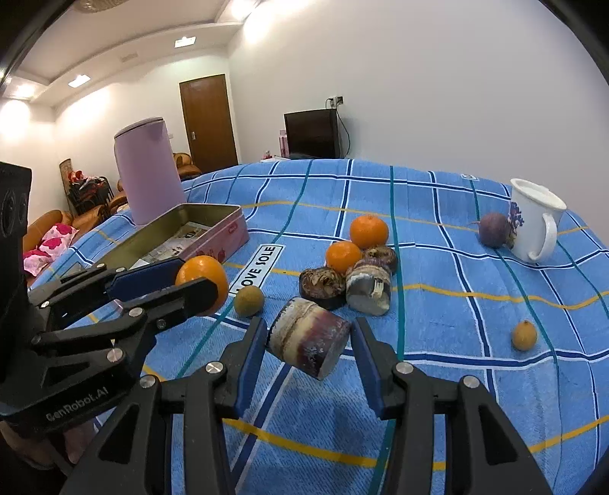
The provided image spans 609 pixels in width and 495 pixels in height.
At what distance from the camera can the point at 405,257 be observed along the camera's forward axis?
24.7 centimetres

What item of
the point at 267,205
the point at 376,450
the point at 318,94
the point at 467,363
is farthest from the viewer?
the point at 318,94

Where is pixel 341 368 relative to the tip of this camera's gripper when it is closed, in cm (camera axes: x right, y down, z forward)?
(2.3, 3.8, 2.2)

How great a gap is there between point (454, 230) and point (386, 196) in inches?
4.86

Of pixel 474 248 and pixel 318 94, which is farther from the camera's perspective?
pixel 318 94

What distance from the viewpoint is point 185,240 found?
333 millimetres

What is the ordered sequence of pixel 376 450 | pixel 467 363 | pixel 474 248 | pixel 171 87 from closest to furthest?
pixel 376 450
pixel 467 363
pixel 474 248
pixel 171 87

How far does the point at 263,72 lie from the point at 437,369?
329.0 cm

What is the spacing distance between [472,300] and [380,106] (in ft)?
5.130

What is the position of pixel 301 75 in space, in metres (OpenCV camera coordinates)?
(-0.057, -1.792, 1.725)

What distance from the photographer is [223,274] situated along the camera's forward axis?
13.5 centimetres

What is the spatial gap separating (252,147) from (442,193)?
3.689 metres

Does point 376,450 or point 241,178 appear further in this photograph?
point 241,178

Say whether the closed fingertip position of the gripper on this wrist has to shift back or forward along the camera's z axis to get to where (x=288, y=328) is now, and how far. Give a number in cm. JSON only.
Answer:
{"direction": "back", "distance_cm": 2.2}

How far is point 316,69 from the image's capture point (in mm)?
1538

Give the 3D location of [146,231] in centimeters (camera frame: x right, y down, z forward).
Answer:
(-24.7, -4.8, 29.6)

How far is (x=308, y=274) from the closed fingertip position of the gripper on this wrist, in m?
0.083

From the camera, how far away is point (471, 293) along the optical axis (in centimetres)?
18.8

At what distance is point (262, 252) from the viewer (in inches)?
11.21

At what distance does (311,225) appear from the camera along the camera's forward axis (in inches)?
12.88

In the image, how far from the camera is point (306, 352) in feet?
0.332

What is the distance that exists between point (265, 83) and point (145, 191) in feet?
9.348

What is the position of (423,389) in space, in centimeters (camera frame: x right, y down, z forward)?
(3.9, 4.2, 6.3)

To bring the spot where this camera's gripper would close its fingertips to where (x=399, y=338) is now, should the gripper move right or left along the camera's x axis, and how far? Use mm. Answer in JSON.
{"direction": "right", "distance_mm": 70}

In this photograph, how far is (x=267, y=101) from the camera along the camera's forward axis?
244.5 centimetres

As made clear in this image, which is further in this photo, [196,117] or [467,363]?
[196,117]

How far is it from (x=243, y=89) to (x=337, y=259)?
3.927m
